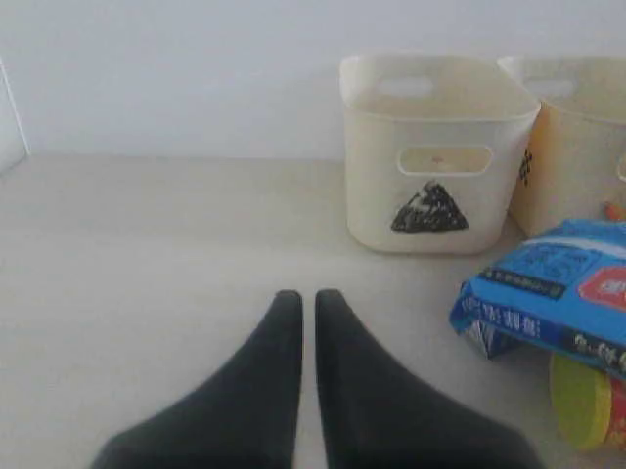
<question>Tell me how far into the scene the point at (x=428, y=124) sits, measured from the camera.</question>
<answer>Its depth is about 15.8 inches.</answer>
<question>Not the pixel distance, the real one: how far is the point at (x=602, y=418) from the point at (x=110, y=126)?</question>
<answer>The distance is about 25.7 inches.</answer>
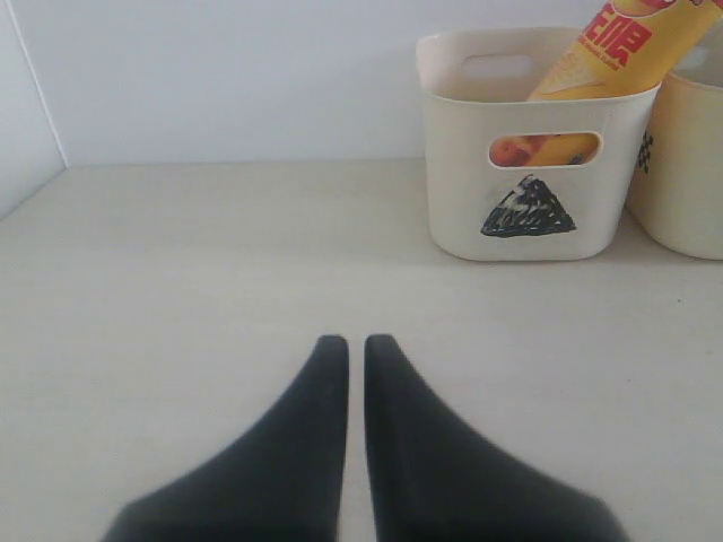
<question>Tell me how far into the scene the point at (x=632, y=209) sits, measured from the camera.</question>
<answer>Its depth is about 20.3 inches.</answer>
<question>Not the pixel distance, the real one: how far is the point at (x=324, y=322) from the point at (x=644, y=466)?</question>
<answer>The distance is about 9.0 inches.</answer>
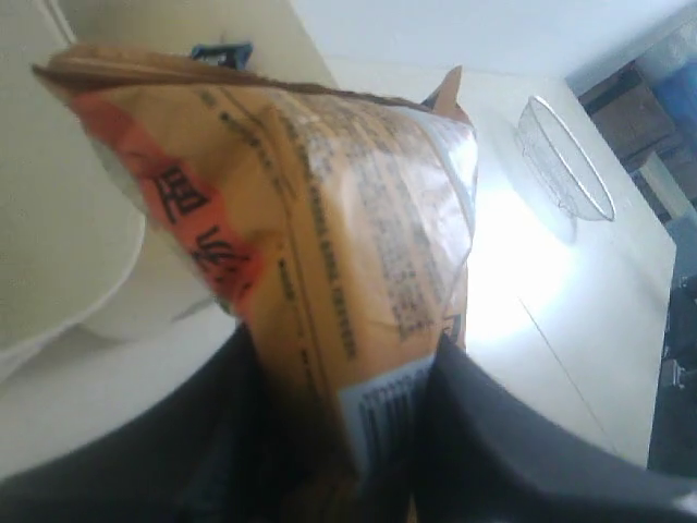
<question>Tell me how far into the scene the point at (x=662, y=31) sits, measured from the camera.</question>
<answer>Its depth is about 65.6 inches.</answer>
<question>Not the pixel distance, the real one: how far is the point at (x=271, y=167) from the point at (x=633, y=259)?</question>
<answer>The distance is about 51.4 inches.</answer>
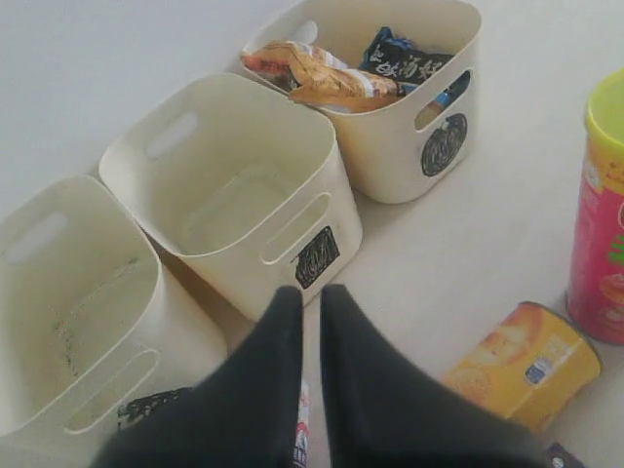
<question>Tell me how far into the scene the point at (x=610, y=329) sits, measured from the camera.</question>
<answer>Its depth is about 13.8 inches.</answer>
<question>Not the pixel distance, the real one: how far is the point at (x=522, y=242) from the point at (x=338, y=393)?</question>
<answer>The distance is about 16.9 inches.</answer>
